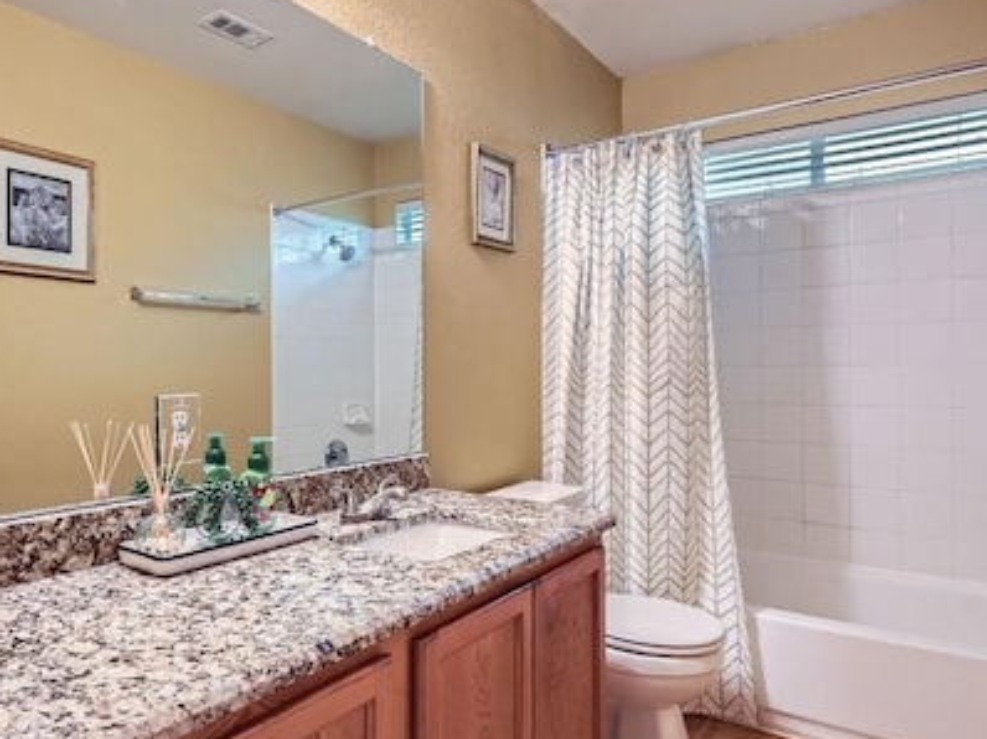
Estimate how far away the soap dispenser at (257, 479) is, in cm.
146.8
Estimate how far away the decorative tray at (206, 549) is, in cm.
126.2
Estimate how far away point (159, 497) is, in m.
1.34
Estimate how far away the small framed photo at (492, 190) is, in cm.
227.1
